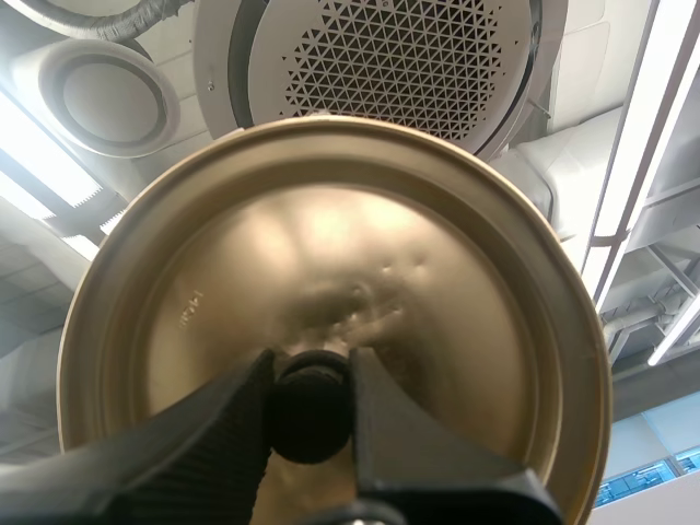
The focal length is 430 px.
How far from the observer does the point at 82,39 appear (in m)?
0.964

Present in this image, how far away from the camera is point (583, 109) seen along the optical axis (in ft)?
5.750

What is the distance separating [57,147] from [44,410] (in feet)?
5.287

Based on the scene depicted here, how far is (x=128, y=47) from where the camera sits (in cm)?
101.5

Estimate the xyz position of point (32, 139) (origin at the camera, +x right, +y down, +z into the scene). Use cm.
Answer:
(-83.1, -31.2, 107.5)

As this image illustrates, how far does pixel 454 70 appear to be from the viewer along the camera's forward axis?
2.977 feet

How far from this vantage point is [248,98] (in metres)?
0.786

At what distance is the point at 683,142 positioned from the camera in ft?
4.928

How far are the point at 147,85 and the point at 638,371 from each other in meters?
4.033

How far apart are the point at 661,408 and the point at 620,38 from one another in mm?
3102

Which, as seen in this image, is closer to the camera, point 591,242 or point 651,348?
point 591,242

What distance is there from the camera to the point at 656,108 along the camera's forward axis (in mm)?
1173

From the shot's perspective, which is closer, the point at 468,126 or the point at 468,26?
the point at 468,26

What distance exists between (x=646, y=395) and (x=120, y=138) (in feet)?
13.322

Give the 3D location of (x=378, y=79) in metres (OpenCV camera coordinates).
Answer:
(0.043, -0.374, 0.869)

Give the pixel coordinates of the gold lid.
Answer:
[438, 275]

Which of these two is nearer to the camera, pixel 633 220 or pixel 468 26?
pixel 468 26

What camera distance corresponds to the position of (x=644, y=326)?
3.028 m
